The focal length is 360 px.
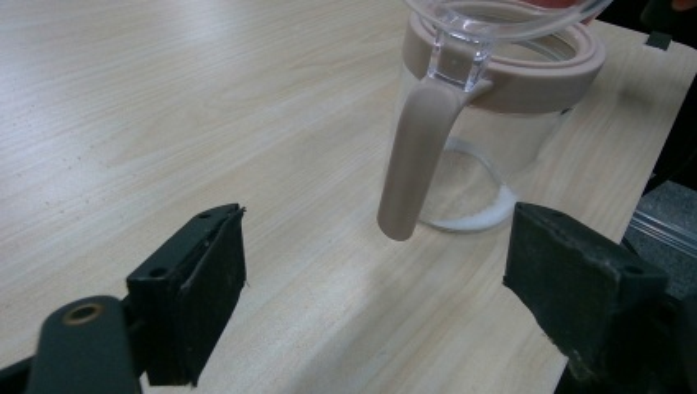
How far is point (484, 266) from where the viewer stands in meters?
0.177

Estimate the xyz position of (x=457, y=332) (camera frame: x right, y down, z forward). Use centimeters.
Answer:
(4.8, 5.8, 15.2)

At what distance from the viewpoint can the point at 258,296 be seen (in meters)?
0.158

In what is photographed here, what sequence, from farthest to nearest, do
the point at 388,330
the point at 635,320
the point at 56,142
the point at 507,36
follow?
the point at 56,142, the point at 388,330, the point at 507,36, the point at 635,320

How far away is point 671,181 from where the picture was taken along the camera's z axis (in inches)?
39.82

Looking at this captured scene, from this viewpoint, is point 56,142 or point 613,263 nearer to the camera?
point 613,263

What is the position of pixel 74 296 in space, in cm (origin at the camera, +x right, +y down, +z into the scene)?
(-11.6, 4.3, 15.0)

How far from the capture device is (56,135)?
0.719 ft

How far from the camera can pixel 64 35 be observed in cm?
31.3

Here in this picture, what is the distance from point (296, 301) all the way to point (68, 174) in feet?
0.495

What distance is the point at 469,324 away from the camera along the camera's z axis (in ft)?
0.509

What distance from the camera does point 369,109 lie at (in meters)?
0.269

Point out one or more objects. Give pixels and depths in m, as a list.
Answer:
- beige handle (416, 155): 0.126 m
- jar (484, 140): 0.149 m

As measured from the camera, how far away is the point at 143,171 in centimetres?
20.4

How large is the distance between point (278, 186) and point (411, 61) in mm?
101

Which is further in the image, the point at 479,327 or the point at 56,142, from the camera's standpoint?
the point at 56,142

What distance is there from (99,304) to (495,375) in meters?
0.140

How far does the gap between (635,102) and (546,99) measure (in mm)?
248
